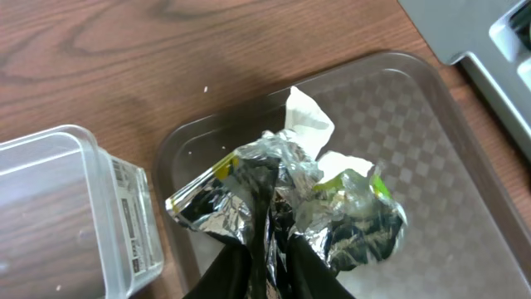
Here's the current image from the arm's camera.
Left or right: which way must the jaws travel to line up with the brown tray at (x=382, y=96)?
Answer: right
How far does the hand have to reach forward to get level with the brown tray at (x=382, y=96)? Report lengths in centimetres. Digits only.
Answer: 20.5
